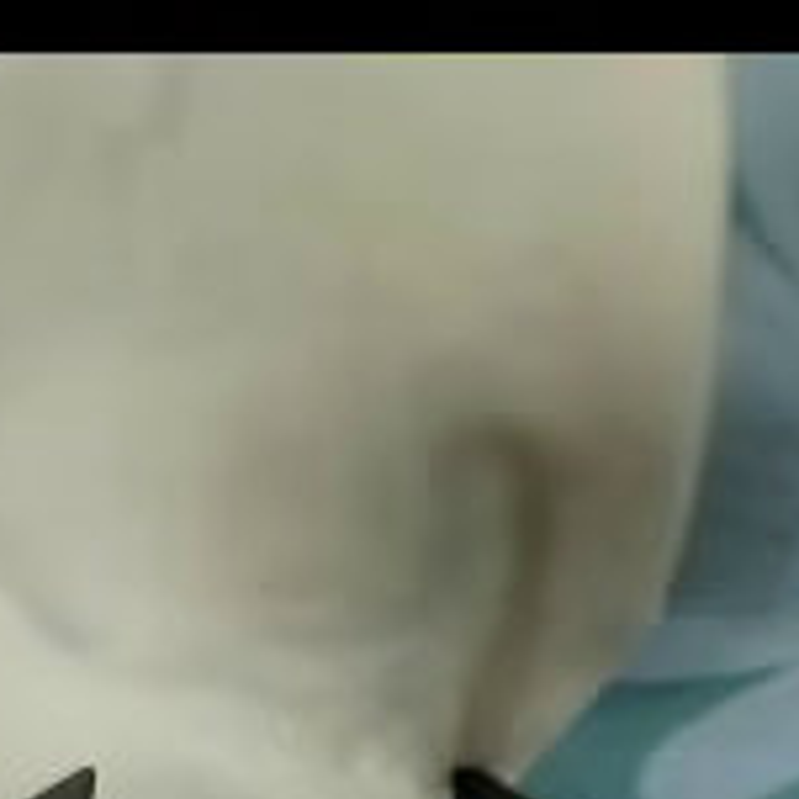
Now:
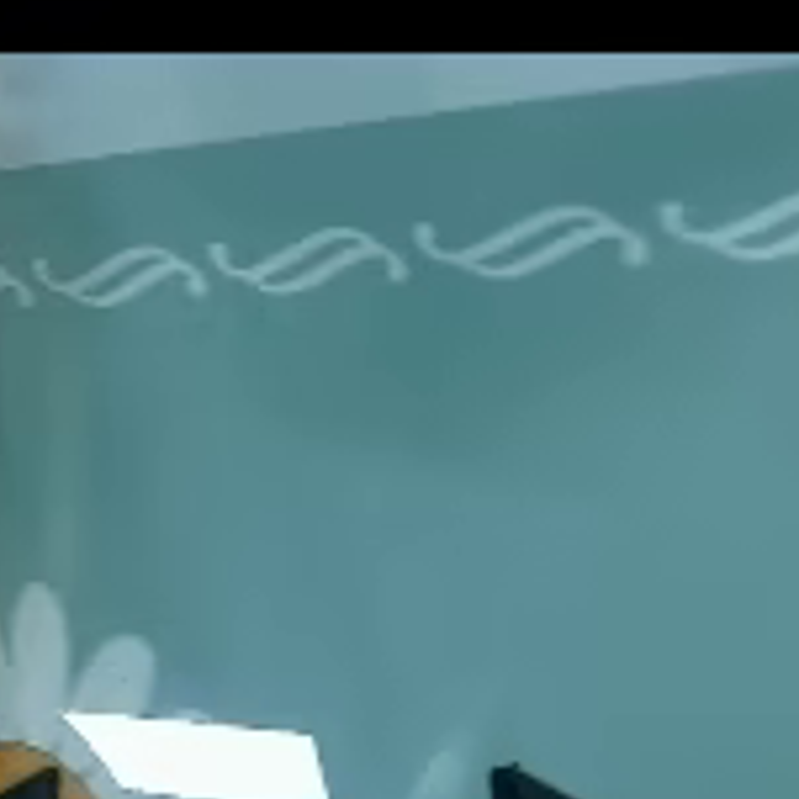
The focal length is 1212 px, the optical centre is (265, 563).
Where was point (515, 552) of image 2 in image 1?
out of view
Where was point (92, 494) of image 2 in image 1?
out of view
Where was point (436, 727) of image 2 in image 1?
out of view
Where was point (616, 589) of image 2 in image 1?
out of view
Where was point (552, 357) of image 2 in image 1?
out of view
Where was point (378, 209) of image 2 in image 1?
out of view
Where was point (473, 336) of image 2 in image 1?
out of view
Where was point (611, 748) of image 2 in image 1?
out of view
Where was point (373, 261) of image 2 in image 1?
out of view
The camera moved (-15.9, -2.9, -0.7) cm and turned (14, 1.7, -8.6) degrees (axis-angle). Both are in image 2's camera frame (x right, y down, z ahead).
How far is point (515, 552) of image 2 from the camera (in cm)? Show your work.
In image 1: out of view, so can't triangulate
Depth ~ 19.9 cm
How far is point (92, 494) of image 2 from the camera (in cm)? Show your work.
In image 1: out of view, so can't triangulate
Depth ~ 23.5 cm
